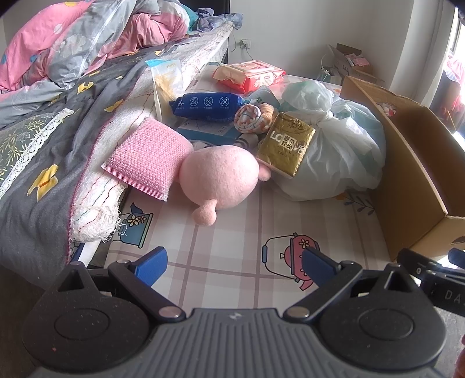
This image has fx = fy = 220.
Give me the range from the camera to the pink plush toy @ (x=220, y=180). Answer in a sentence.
The image puts the pink plush toy @ (x=220, y=180) at a depth of 236 millimeters.

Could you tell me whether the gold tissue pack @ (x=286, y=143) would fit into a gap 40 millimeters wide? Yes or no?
No.

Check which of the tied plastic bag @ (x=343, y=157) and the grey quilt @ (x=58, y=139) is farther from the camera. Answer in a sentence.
Of the tied plastic bag @ (x=343, y=157) and the grey quilt @ (x=58, y=139), the one farther from the camera is the grey quilt.

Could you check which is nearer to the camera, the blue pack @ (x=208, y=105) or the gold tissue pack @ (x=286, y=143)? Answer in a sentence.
Comparing the blue pack @ (x=208, y=105) with the gold tissue pack @ (x=286, y=143), the nearer to the camera is the gold tissue pack.

